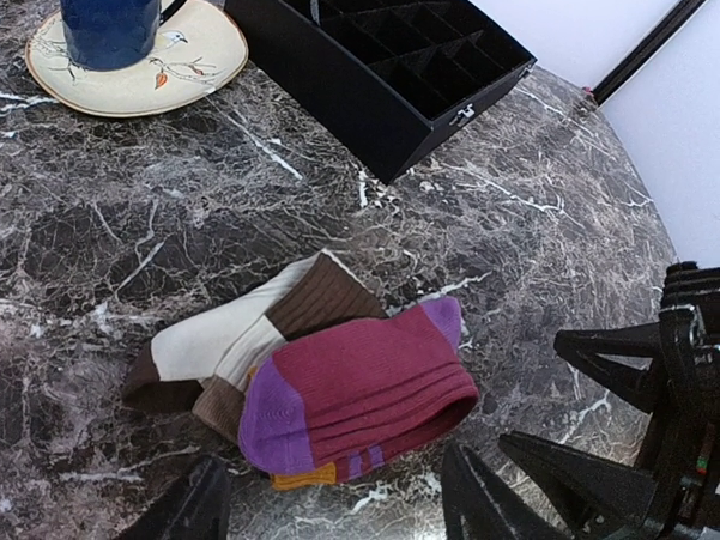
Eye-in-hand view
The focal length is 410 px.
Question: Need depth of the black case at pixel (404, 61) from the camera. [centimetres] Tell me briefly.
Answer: About 37.4 cm.

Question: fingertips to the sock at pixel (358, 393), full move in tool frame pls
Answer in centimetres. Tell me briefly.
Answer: It's 1.6 cm right, 7.9 cm down and 11.1 cm forward.

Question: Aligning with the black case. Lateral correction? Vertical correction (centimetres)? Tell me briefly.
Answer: Roughly 7.5 cm right and 10.8 cm up.

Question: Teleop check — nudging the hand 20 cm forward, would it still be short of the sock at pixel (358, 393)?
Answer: Nope.

